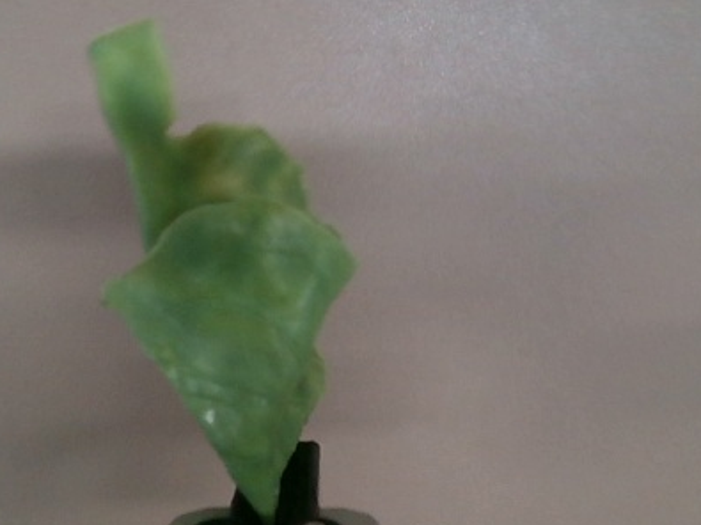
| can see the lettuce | Yes |
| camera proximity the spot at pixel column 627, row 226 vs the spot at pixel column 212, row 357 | The spot at pixel column 212, row 357 |
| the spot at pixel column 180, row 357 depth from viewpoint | 16.6 cm |
